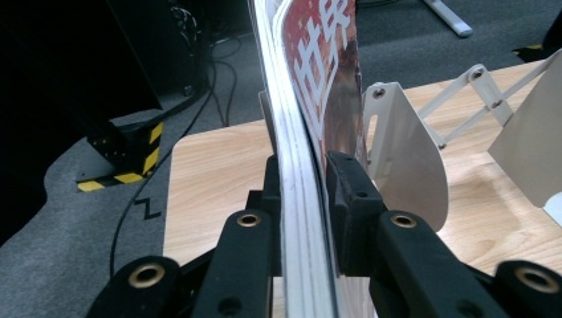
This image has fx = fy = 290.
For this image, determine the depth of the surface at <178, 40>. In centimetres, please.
approx. 126.3 centimetres
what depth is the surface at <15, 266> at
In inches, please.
approx. 40.4 inches
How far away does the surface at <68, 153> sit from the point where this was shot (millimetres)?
approx. 1339 millimetres
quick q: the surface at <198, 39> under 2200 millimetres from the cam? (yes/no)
yes
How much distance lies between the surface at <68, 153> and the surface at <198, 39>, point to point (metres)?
approx. 0.846 metres
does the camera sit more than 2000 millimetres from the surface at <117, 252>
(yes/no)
no
